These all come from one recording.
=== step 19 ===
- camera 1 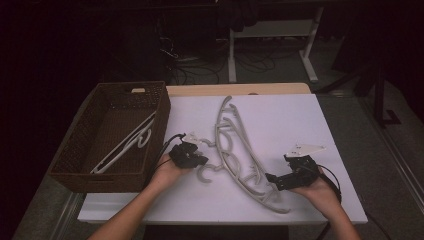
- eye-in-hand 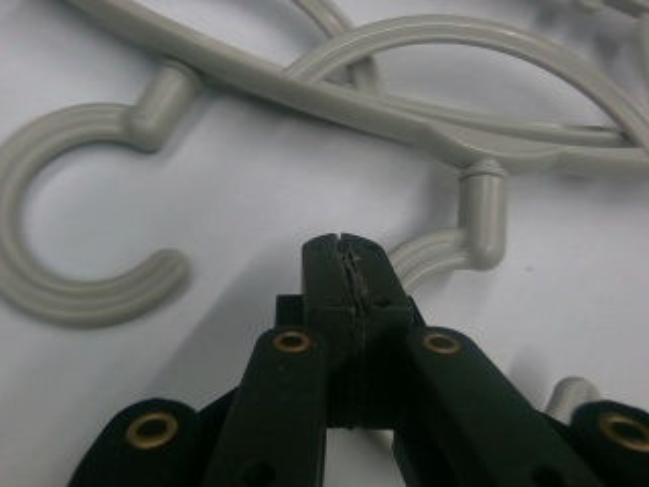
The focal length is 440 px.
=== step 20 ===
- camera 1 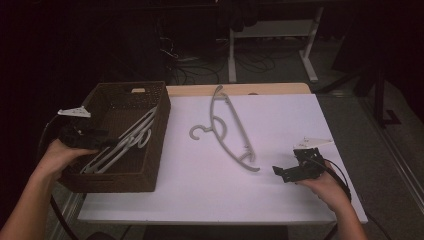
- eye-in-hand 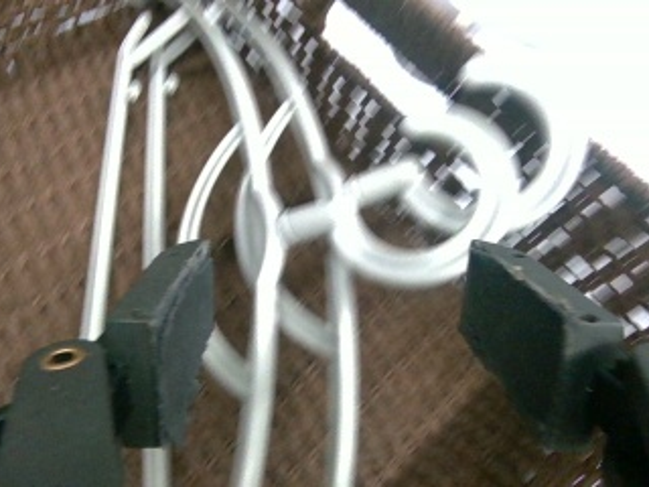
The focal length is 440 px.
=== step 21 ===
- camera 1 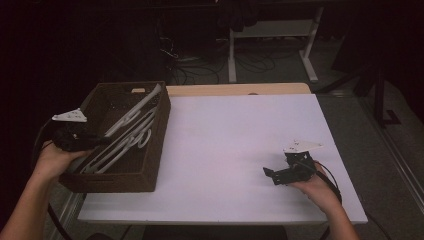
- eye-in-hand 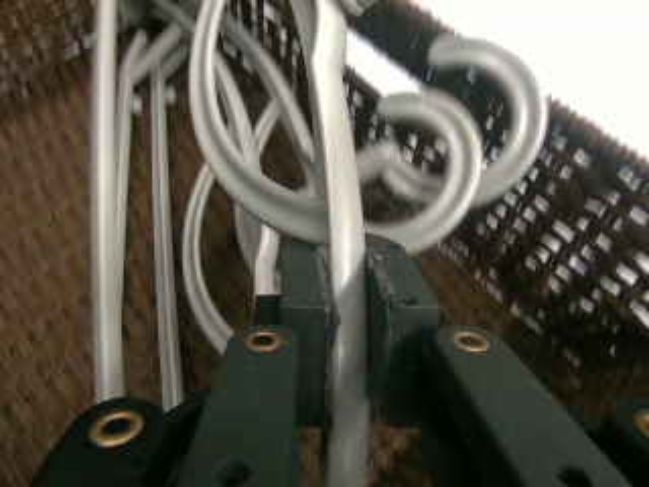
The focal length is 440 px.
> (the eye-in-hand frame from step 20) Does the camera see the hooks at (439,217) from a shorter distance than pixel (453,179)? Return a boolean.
True
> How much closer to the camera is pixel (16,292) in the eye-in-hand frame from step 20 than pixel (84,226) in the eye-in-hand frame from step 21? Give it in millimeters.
39 millimetres
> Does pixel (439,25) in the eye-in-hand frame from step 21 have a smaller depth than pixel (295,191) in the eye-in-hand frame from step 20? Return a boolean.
True
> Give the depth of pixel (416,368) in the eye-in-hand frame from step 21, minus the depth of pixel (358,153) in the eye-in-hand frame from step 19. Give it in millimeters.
-69 millimetres
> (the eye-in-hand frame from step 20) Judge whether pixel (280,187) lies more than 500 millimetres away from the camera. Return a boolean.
False
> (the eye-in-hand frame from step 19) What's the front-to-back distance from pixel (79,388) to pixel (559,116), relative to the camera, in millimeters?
Approximately 60 millimetres
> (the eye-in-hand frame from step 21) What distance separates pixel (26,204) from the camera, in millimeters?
Approximately 251 millimetres
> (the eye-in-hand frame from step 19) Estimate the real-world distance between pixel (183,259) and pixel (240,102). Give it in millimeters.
Approximately 58 millimetres
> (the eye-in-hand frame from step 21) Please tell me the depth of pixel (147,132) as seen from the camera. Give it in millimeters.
Approximately 279 millimetres
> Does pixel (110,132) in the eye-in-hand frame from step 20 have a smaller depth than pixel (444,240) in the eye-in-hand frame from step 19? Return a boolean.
False
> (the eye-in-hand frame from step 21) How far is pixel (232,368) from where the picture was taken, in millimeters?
Approximately 65 millimetres
